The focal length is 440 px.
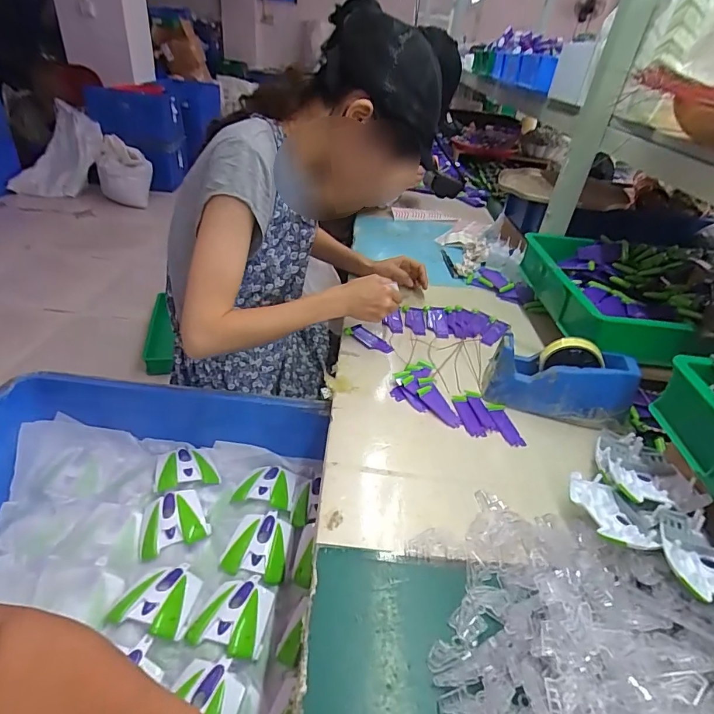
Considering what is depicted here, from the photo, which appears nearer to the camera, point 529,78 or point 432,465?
point 432,465

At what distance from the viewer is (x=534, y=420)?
654mm

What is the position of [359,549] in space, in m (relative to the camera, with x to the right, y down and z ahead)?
(0.002, 0.202, 0.462)

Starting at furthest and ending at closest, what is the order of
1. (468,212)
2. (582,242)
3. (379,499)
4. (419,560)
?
(468,212), (582,242), (379,499), (419,560)

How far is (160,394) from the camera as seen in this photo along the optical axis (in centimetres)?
71.6

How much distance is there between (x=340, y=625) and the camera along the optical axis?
1.304ft

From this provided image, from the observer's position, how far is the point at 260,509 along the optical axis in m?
0.68

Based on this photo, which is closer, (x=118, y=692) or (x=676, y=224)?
(x=118, y=692)

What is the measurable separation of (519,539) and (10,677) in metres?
0.44

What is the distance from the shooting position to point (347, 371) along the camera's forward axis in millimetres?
705

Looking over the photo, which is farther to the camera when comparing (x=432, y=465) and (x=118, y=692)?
(x=432, y=465)

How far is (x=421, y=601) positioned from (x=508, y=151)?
1971mm

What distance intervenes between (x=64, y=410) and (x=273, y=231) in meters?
0.46

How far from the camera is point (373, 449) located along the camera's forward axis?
1.879ft

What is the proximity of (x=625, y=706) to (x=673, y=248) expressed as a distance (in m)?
0.87

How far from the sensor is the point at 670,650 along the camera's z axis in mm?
364

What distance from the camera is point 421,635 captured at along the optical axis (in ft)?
1.31

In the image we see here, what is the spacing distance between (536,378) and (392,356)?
0.23 meters

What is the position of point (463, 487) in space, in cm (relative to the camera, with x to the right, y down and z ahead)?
(12.9, 15.9, 53.9)

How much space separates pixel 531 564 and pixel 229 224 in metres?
0.58

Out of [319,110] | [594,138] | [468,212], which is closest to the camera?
[319,110]

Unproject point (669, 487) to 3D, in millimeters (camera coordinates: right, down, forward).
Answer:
(371, 155, 525)

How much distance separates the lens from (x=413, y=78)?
1.924 feet
